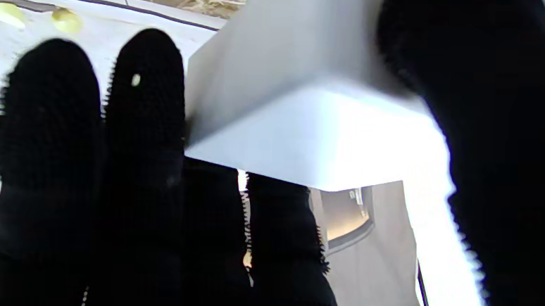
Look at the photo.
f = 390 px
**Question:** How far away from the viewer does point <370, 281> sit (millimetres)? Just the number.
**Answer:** 799

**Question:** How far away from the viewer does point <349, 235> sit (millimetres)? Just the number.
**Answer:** 796

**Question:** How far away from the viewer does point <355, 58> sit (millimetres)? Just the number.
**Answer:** 73

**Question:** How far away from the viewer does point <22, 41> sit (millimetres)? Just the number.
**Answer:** 438

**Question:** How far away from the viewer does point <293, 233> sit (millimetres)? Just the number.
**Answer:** 127

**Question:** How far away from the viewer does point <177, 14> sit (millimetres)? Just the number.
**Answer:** 655

